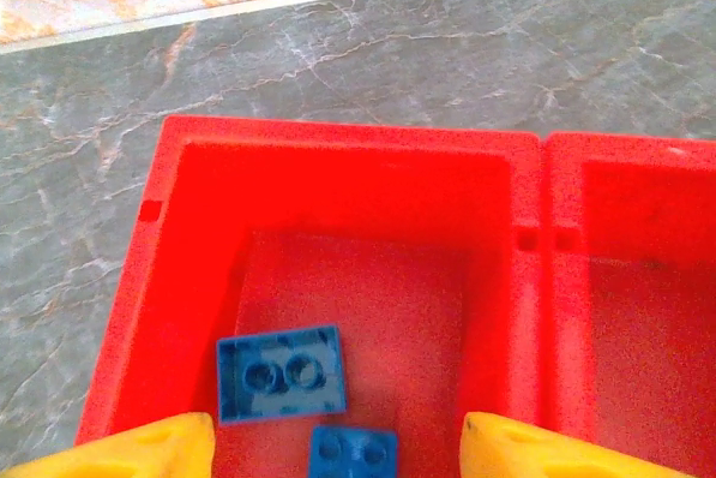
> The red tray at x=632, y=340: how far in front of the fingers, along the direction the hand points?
3.4 in
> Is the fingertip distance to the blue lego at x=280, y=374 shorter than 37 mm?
no
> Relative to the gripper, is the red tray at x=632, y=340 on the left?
no
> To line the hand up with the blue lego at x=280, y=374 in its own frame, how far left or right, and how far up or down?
left by 0.9 in, then down by 1.8 in
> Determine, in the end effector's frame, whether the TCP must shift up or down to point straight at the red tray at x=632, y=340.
down
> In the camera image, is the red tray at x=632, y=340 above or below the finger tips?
above
